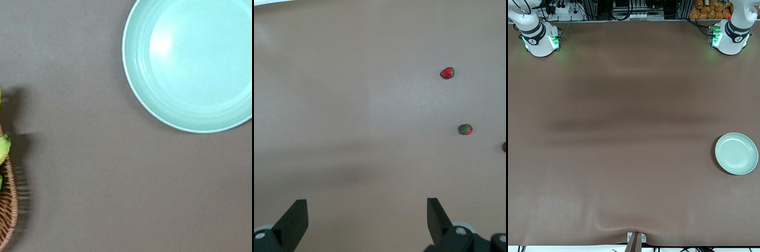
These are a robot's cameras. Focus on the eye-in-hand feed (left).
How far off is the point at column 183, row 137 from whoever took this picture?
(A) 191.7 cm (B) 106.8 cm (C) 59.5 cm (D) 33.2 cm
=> C
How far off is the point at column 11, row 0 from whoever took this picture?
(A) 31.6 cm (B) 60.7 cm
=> B
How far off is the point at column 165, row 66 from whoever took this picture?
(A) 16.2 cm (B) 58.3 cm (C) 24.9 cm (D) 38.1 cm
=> B
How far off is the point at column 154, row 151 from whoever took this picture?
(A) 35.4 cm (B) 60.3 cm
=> B
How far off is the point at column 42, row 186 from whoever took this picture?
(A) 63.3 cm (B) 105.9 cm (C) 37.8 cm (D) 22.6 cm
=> A
